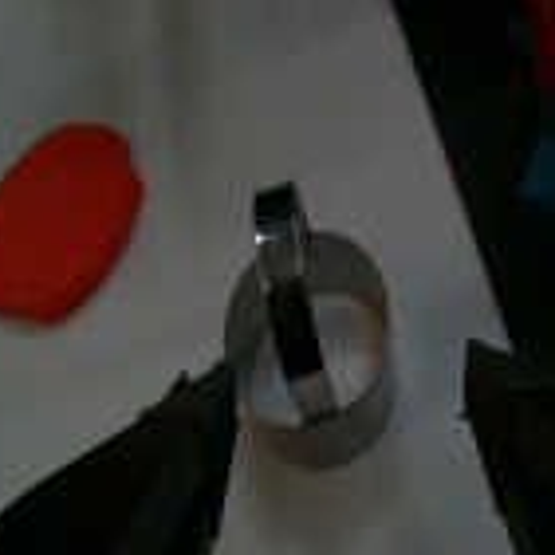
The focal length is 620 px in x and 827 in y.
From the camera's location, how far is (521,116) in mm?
256

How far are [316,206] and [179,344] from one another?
0.230 ft

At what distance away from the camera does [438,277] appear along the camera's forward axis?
0.750 ft

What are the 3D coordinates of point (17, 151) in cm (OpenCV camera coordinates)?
(-13.0, -4.7, 31.9)

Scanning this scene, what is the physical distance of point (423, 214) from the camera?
0.242m

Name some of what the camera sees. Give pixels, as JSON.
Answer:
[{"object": "cutter", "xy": [308, 316]}]

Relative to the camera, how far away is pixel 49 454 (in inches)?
9.37

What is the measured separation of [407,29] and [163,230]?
0.135 m

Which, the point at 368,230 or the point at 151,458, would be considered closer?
the point at 151,458

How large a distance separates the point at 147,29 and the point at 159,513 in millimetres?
279

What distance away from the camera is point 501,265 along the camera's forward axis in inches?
8.99

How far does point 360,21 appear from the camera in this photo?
298 millimetres

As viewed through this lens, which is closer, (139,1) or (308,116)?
(308,116)

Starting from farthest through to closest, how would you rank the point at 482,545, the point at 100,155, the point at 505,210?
the point at 100,155, the point at 505,210, the point at 482,545

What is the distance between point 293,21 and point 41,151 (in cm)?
13.1

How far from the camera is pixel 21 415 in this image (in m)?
0.249

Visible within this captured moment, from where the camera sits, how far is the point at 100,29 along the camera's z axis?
346 mm

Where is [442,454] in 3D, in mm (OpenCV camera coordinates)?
(55, 44, 200)
